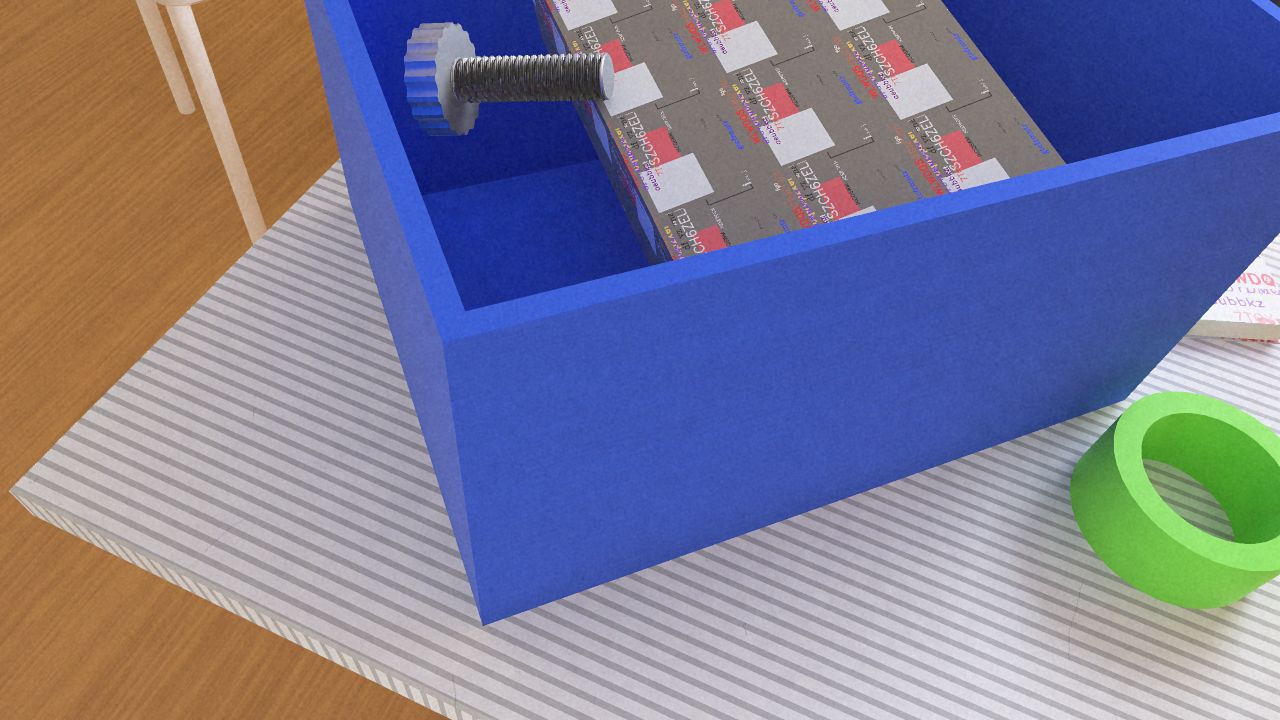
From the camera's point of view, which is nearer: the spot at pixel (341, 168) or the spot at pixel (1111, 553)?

The spot at pixel (1111, 553).

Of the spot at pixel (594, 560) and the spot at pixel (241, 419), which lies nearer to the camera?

The spot at pixel (594, 560).

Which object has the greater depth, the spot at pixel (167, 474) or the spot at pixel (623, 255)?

The spot at pixel (623, 255).

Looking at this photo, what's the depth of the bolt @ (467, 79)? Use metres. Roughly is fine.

0.39 metres.

